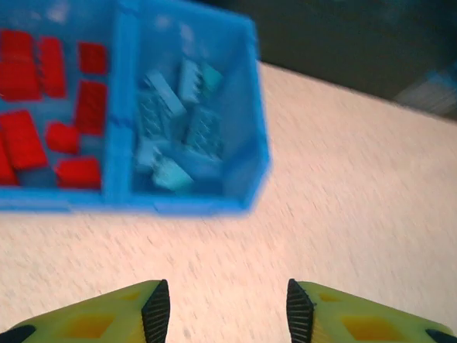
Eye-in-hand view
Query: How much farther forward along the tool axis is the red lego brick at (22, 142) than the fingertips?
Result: Approximately 9.1 inches.
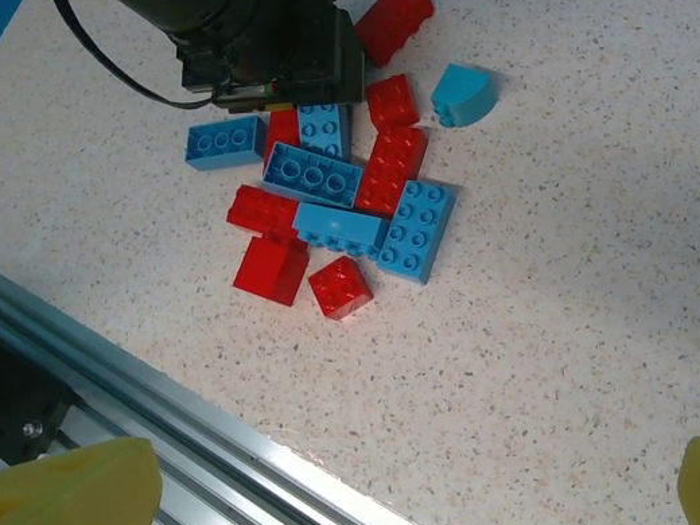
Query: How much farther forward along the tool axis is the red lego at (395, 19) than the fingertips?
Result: Approximately 14.1 inches.
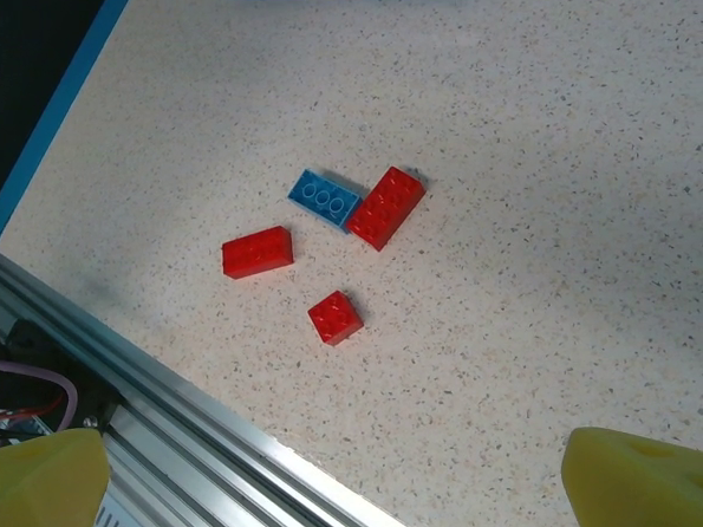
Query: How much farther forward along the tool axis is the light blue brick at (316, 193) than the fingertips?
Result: Approximately 12.9 inches.
